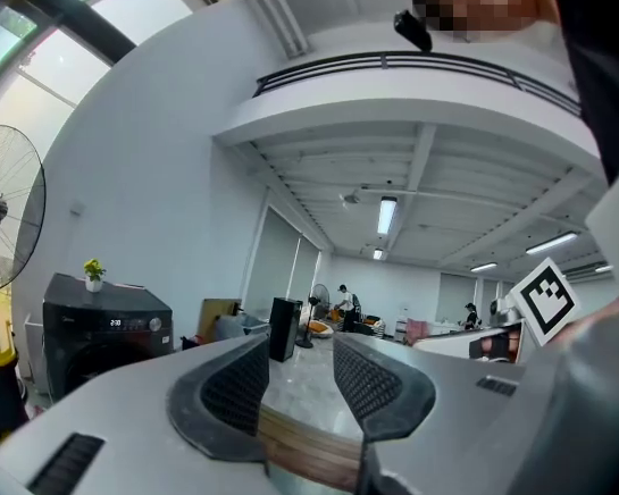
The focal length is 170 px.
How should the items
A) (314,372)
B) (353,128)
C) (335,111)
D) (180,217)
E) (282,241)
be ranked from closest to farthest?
(335,111) → (180,217) → (353,128) → (314,372) → (282,241)

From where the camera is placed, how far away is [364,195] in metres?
2.634

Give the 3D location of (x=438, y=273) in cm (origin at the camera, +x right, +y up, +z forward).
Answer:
(419.2, -79.2, 481.3)

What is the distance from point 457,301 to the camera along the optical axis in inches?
179.60

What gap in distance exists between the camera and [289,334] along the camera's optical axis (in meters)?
2.576

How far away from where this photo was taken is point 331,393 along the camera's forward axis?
1864 mm

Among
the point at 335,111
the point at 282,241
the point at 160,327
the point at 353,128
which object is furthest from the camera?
the point at 282,241

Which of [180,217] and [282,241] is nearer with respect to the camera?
[180,217]

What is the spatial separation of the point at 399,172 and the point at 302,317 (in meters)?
4.121

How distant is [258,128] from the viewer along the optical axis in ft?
4.528

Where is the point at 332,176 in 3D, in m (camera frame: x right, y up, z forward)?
(0.329, 1.016, 2.357)

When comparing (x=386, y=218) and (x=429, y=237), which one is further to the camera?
(x=429, y=237)

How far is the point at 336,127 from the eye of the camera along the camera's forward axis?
1525 mm

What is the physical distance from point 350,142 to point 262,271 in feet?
7.715

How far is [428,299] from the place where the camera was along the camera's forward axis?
4.746 metres

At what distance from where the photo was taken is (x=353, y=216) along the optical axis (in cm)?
339.7

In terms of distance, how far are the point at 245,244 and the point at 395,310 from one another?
4.906 m

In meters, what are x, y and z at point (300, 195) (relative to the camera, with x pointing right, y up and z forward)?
(-0.164, 0.963, 3.115)

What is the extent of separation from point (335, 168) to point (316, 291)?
9.680 ft

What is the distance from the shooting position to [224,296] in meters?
1.934

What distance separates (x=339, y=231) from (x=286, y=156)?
268.4 centimetres

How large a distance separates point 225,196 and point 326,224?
109.34 inches
